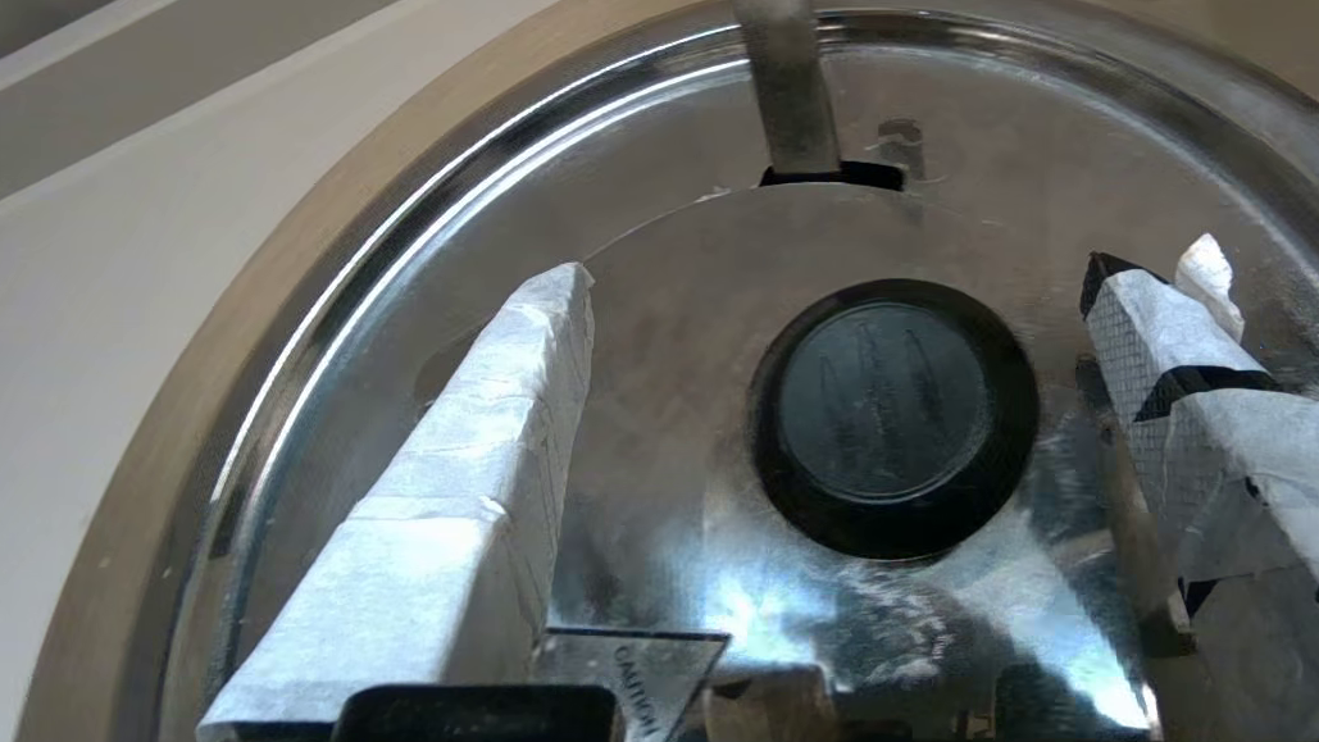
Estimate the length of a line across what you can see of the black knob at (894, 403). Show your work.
Real size ~ 4.3 cm
Edge pixels: (894, 280), (894, 560)
Size in the image = 560 - 280 = 280 px
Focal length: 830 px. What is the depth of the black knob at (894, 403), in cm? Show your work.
Depth = focal length * real size / size in the image = 830 * 4.3 / 280 = 12.7 cm
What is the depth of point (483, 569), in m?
0.076
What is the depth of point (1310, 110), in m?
0.140
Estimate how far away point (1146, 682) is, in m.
0.114
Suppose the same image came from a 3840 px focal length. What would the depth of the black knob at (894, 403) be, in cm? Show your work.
Depth = focal length * real size / size in the image = 3840 * 4.3 / 280 = 59.0 cm
